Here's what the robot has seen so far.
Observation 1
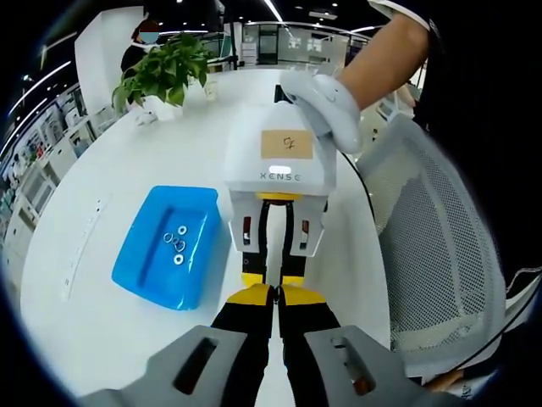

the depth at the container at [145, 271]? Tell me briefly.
Maybe 20.1 centimetres.
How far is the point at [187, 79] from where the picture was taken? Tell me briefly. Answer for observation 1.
Around 45.1 centimetres.
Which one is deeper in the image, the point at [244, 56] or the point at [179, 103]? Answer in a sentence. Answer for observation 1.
The point at [244, 56] is further away.
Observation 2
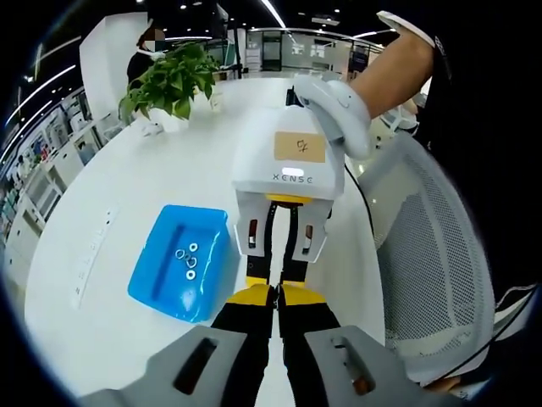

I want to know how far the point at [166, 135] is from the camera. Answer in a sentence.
I'd say 57.6 centimetres.
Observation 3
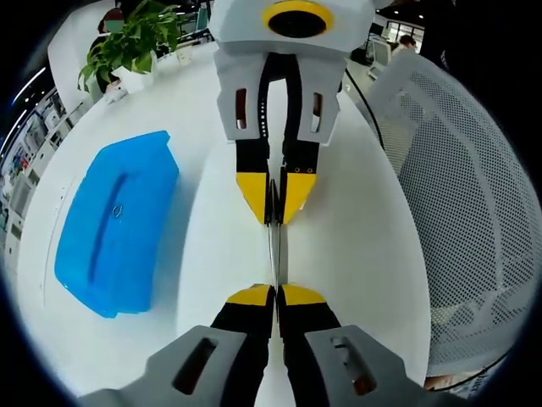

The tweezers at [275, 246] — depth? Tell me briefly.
Roughly 14.0 centimetres from the viewpoint.
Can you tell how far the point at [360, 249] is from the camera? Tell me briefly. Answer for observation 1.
Looks like 24.2 centimetres.
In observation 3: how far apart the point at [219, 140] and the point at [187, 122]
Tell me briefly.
Looks like 8.7 centimetres.
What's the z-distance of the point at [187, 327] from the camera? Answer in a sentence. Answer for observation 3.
It's roughly 10.1 centimetres from the lens.
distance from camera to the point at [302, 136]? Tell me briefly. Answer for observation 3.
Approximately 10.8 centimetres.
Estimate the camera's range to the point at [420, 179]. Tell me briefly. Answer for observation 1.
Looks like 23.7 centimetres.
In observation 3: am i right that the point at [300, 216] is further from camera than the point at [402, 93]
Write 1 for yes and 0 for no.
0
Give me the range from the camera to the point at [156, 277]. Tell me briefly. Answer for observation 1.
Roughly 19.9 centimetres.
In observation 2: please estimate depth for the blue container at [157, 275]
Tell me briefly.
Estimated at 22.8 centimetres.
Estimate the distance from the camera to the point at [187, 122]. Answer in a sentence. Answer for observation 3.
The point at [187, 122] sits about 23.4 centimetres away.
